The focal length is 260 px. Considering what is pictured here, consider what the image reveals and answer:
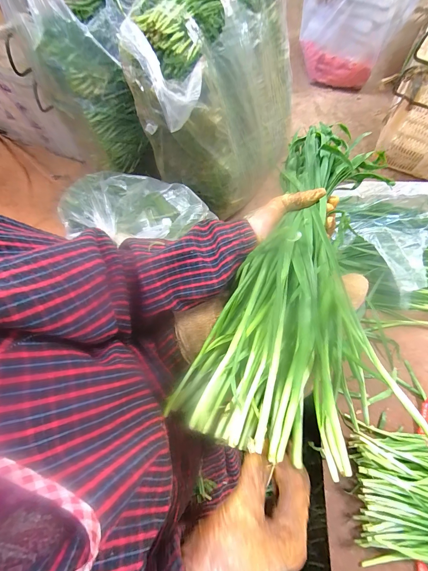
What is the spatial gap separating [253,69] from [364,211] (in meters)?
0.523

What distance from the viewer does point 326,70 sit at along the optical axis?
127.7cm

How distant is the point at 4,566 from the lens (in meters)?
0.143

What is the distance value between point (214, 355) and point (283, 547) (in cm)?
16.9

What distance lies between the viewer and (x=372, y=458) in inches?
15.65

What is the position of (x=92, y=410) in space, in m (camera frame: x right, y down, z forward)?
(-0.092, 0.095, 0.196)

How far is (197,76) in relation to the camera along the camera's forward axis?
591mm

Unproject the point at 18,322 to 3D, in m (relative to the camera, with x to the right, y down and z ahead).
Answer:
(-0.117, 0.023, 0.157)

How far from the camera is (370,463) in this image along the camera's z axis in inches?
15.51

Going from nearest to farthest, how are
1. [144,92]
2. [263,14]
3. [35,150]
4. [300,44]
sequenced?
[144,92], [263,14], [35,150], [300,44]

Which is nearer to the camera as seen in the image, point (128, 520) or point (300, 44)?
point (128, 520)

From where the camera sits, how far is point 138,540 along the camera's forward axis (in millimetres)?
190

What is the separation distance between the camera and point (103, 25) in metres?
0.719

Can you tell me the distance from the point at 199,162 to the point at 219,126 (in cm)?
11.7

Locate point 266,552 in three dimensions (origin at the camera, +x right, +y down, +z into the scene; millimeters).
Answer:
(41, 206, 193)

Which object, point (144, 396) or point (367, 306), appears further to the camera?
point (367, 306)

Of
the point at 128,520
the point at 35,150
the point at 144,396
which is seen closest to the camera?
the point at 128,520

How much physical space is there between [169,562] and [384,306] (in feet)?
1.766

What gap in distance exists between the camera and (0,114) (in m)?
1.039

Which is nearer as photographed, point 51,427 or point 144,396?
point 51,427

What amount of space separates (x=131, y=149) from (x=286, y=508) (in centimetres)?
99.4

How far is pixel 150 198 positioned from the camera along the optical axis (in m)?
0.743

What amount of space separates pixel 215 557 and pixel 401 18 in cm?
188.8
